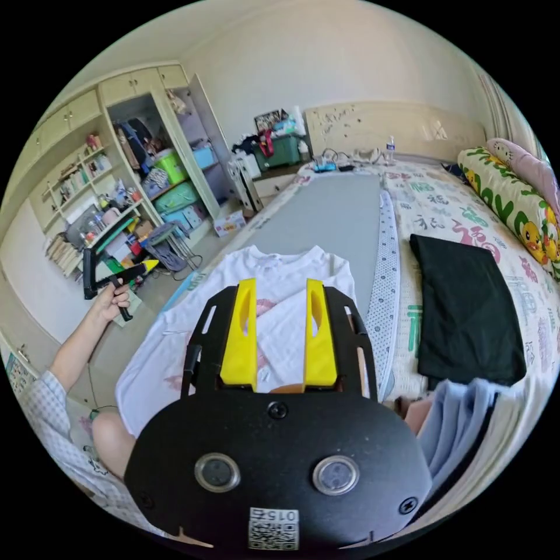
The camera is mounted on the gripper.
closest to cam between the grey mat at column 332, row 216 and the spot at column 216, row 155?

That's the grey mat at column 332, row 216.

